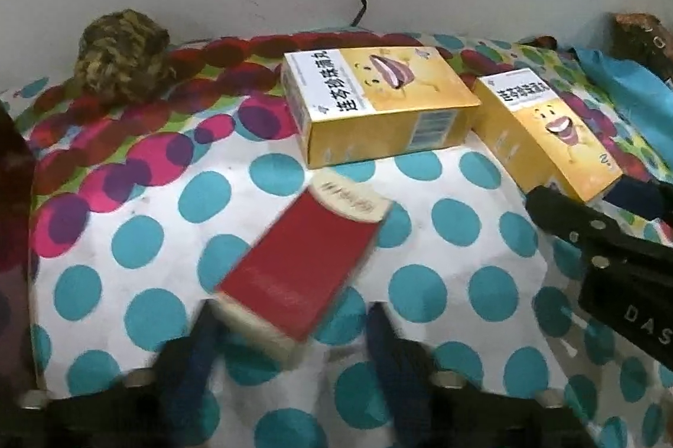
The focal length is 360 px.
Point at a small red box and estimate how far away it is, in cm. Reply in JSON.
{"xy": [280, 290], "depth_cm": 9.7}
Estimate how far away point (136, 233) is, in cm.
14.1
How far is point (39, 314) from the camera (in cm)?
11.9
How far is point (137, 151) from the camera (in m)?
0.165
